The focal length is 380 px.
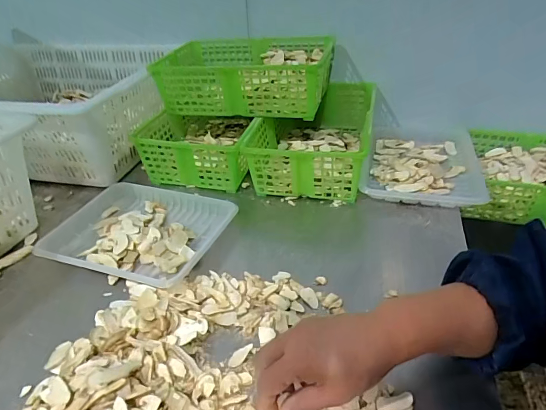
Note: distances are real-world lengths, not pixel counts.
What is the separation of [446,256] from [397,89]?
454mm

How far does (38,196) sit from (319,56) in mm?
669

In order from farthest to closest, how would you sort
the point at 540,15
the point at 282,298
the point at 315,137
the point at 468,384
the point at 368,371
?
the point at 315,137 > the point at 540,15 > the point at 282,298 > the point at 468,384 > the point at 368,371

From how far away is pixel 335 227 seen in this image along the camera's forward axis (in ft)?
2.109

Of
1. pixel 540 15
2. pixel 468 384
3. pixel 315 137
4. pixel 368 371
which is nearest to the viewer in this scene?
pixel 368 371

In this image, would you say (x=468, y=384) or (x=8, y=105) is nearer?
(x=468, y=384)

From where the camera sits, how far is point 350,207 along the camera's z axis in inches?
26.03

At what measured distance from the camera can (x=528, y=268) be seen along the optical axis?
32.4 cm

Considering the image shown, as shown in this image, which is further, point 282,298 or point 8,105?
point 8,105

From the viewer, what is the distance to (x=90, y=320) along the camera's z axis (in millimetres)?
511

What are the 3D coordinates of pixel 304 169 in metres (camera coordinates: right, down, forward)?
(0.054, -0.061, 0.654)

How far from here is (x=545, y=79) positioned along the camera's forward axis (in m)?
0.726

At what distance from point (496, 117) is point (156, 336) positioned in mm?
768

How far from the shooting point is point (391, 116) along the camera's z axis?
89.9 cm

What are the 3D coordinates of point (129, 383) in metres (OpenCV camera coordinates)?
(-0.148, 0.184, 0.393)

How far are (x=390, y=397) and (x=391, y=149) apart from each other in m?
0.536

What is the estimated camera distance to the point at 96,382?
15.01 inches

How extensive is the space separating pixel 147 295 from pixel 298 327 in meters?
0.235

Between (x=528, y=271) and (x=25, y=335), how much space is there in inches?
22.64

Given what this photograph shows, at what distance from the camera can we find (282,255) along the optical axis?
0.579 meters

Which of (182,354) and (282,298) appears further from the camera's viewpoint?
(282,298)

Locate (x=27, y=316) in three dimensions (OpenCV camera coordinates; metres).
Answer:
(-0.332, 0.150, 0.514)

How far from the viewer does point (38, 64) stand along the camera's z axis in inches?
42.25
